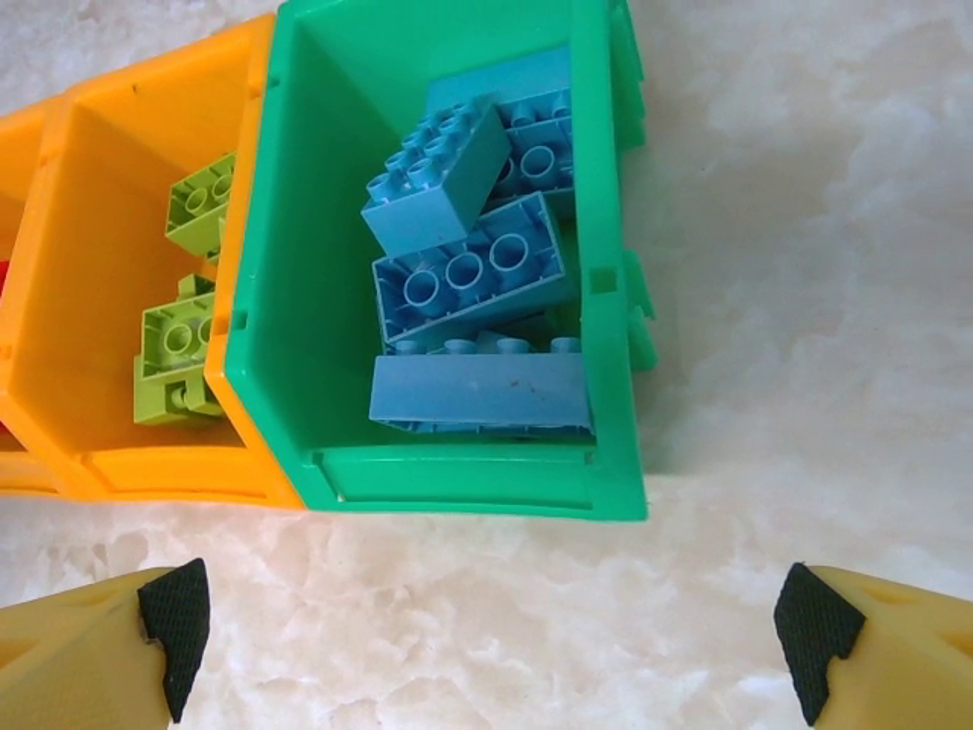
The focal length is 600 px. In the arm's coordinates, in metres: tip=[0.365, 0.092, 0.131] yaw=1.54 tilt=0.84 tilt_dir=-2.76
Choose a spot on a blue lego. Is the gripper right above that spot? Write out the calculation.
Blue lego: pixel (502, 388)
Going straight down, the gripper lands at: (635, 573)
Error right in the picture ≈ -0.019 m
Error up in the picture ≈ 0.049 m
Picture right, in the arm's axes = (cos(yaw), sin(yaw)) = (cos(1.54), sin(1.54)) = (0.031, 1.000)
Picture up, in the arm's axes = (-sin(yaw), cos(yaw)) = (-1.000, 0.031)
Move = error right · picture right + error up · picture up = -0.019 · (0.031, 1.000) + 0.049 · (-1.000, 0.031) = (-0.050, -0.017) m
Goal = tip + move = (0.365, 0.092) + (-0.050, -0.017) = (0.315, 0.075) m
Length of the move = √((-0.050)² + (-0.017)²) = 0.053 m
Lined up (within 0.02 m)? 0.053 ≥ 0.02, so no
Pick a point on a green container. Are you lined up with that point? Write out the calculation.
Green container: pixel (353, 61)
Going straight down, the gripper lands at: (635, 573)
Error right in the picture ≈ -0.079 m
Error up in the picture ≈ 0.187 m
Picture right, in the arm's axes = (cos(yaw), sin(yaw)) = (cos(1.54), sin(1.54)) = (0.031, 1.000)
Picture up, in the arm's axes = (-sin(yaw), cos(yaw)) = (-1.000, 0.031)
Move = error right · picture right + error up · picture up = -0.079 · (0.031, 1.000) + 0.187 · (-1.000, 0.031) = (-0.189, -0.073) m
Goal = tip + move = (0.365, 0.092) + (-0.189, -0.073) = (0.176, 0.019) m
Length of the move = √((-0.189)² + (-0.073)²) = 0.203 m
Lined up (within 0.02 m)? 0.203 ≥ 0.02, so no
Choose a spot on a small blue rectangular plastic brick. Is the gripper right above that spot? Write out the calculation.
Small blue rectangular plastic brick: pixel (431, 193)
Going straight down, the gripper lands at: (635, 573)
Error right in the picture ≈ -0.037 m
Error up in the picture ≈ 0.110 m
Picture right, in the arm's axes = (cos(yaw), sin(yaw)) = (cos(1.54), sin(1.54)) = (0.031, 1.000)
Picture up, in the arm's axes = (-sin(yaw), cos(yaw)) = (-1.000, 0.031)
Move = error right · picture right + error up · picture up = -0.037 · (0.031, 1.000) + 0.110 · (-1.000, 0.031) = (-0.111, -0.034) m
Goal = tip + move = (0.365, 0.092) + (-0.111, -0.034) = (0.254, 0.058) m
Length of the move = √((-0.111)² + (-0.034)²) = 0.116 m
Lined up (within 0.02 m)? 0.116 ≥ 0.02, so no
